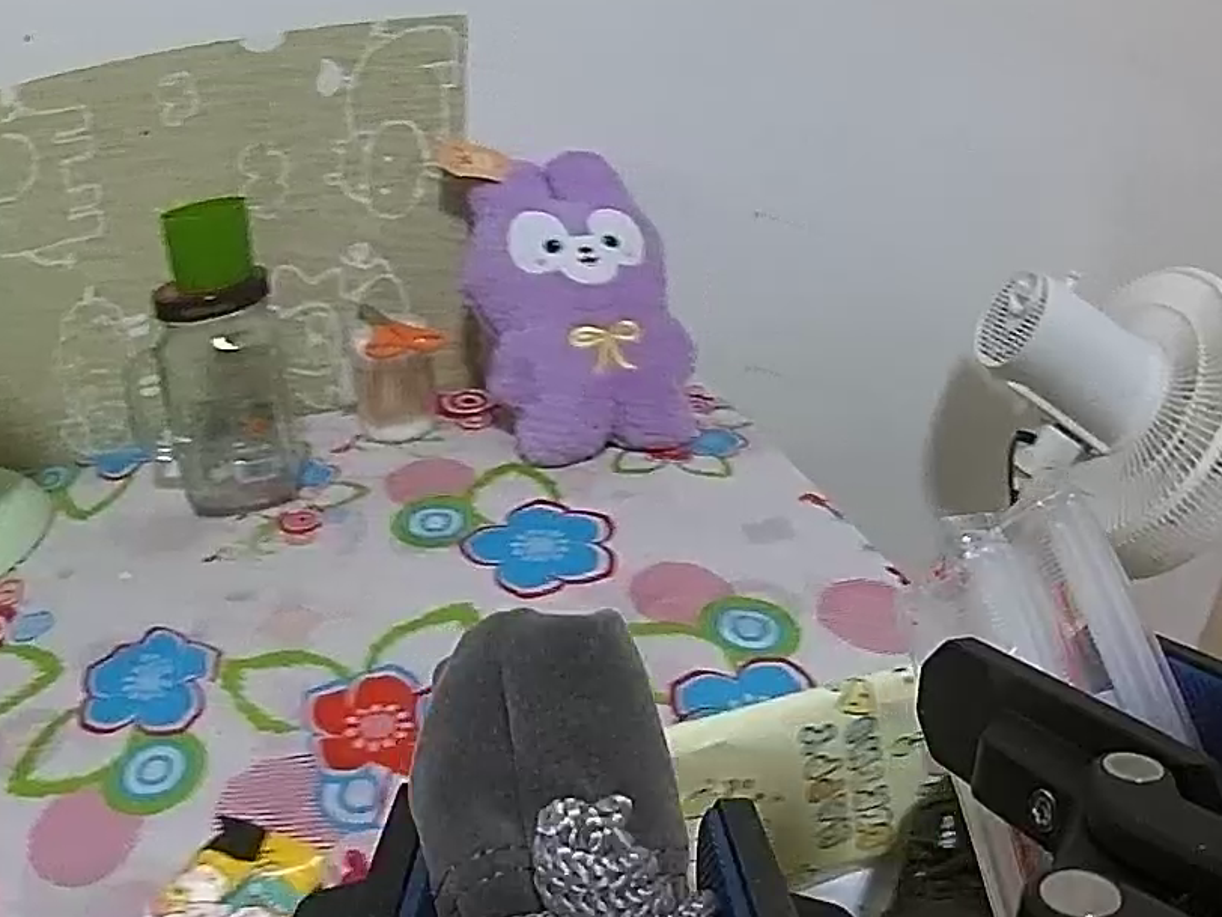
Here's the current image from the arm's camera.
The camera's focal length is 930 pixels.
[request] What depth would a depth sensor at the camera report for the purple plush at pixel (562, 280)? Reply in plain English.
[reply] 559 mm.
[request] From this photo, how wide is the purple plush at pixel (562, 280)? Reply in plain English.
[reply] It measures about 118 mm.
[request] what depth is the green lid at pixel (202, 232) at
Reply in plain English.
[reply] Close to 460 mm.
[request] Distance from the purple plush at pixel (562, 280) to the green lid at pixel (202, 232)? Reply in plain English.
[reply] Approximately 222 mm.
